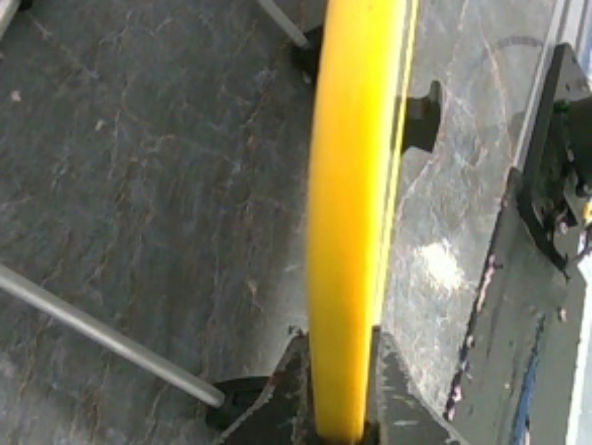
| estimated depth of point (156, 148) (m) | 0.246 |
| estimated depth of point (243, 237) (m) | 0.268 |
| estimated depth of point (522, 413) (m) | 0.404 |
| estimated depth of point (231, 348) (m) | 0.252 |
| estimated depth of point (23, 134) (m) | 0.211 |
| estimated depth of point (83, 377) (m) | 0.208 |
